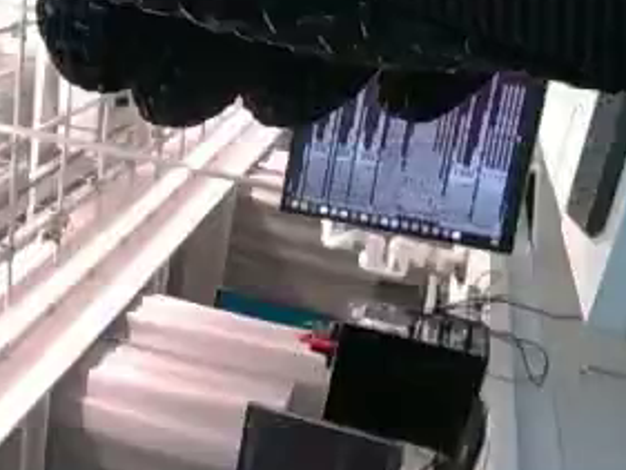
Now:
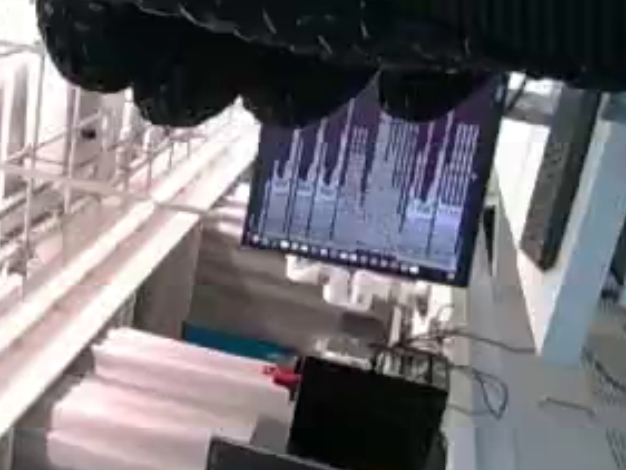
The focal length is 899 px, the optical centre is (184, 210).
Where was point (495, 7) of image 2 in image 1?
on the gripper
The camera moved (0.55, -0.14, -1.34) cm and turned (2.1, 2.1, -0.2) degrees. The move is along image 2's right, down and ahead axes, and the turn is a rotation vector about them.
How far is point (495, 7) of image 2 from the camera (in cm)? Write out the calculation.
Same point in image 1: it moves with the camera, so can't triangulate
Depth by eye ~ 6.0 cm
